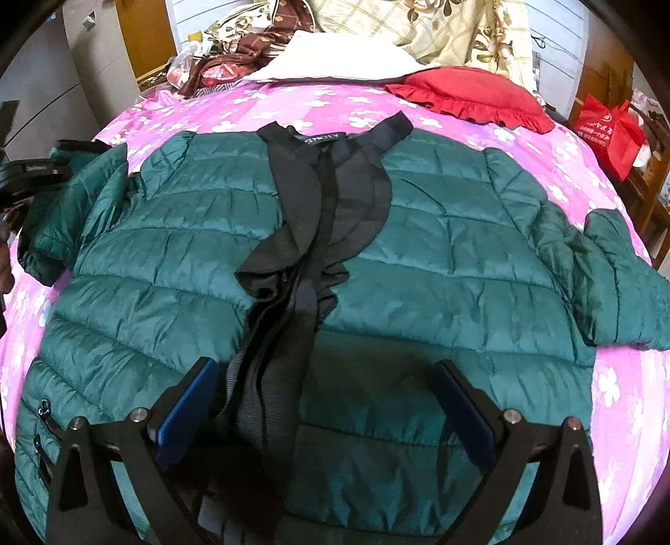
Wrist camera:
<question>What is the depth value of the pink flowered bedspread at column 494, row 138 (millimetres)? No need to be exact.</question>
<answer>287</answer>
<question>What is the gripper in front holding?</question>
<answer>Nothing, its jaws look empty</answer>
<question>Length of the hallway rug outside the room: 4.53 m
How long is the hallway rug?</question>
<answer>4.53 m</answer>
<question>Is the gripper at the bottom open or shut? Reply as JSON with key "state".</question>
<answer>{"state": "open"}</answer>
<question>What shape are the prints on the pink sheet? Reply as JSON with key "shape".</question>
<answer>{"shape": "flower"}</answer>
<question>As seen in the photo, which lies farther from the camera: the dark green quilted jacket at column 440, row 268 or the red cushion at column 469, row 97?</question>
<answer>red cushion</answer>
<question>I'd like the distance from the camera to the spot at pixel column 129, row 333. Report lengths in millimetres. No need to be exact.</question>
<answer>126</answer>
